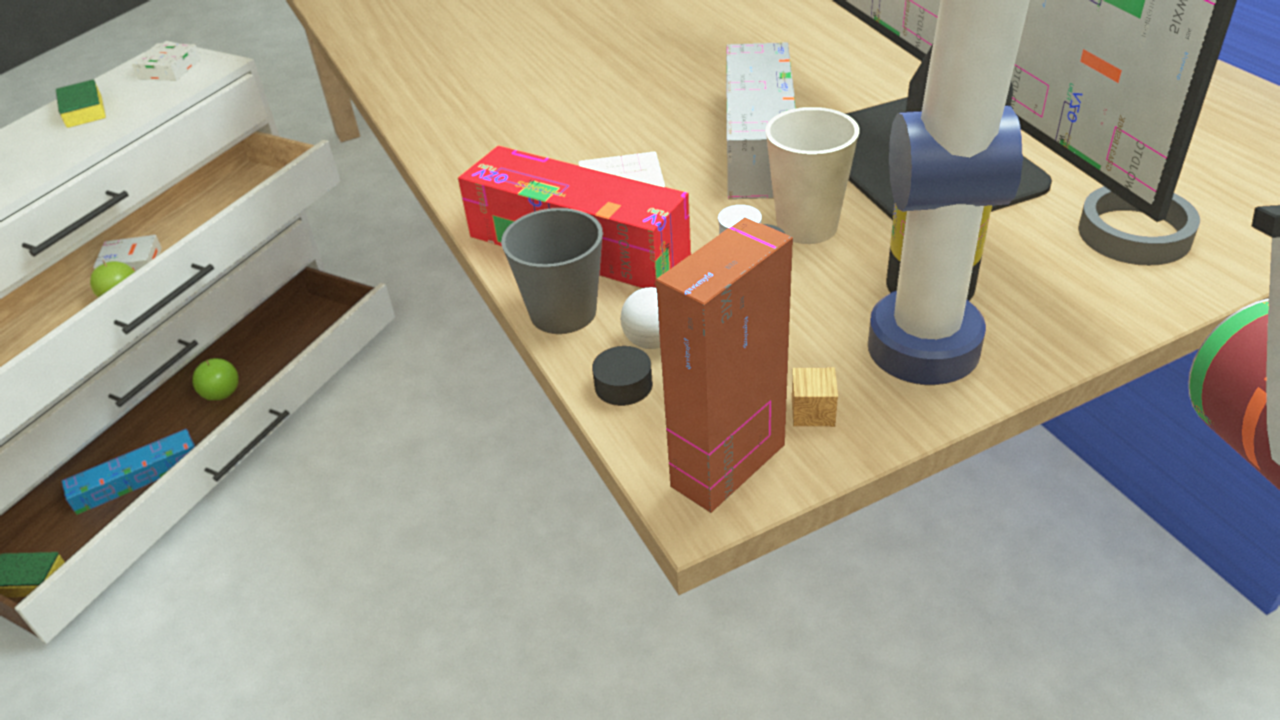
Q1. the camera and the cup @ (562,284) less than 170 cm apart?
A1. yes

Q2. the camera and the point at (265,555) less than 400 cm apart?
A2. yes

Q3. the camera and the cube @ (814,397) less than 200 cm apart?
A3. yes

